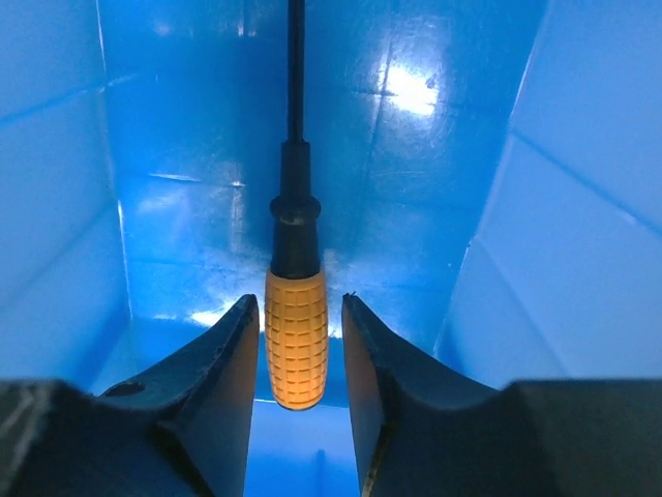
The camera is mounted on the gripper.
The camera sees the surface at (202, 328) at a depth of 18 cm.
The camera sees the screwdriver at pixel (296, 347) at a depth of 16 cm.
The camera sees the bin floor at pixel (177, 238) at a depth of 16 cm.
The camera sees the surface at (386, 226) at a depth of 16 cm.
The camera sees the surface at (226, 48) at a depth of 13 cm.
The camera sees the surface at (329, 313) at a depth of 18 cm.
